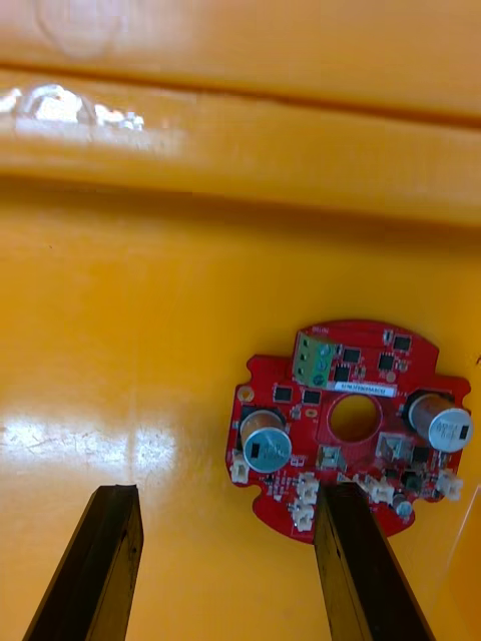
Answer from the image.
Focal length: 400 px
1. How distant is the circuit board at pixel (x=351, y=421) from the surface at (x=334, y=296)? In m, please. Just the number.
0.05
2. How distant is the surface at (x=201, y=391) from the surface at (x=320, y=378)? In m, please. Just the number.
0.05
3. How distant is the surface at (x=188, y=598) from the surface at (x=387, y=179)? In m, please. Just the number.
0.21
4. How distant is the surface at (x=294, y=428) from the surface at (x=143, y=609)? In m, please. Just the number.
0.13
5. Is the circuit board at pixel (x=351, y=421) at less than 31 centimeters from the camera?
yes
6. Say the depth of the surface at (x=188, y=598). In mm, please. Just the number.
187
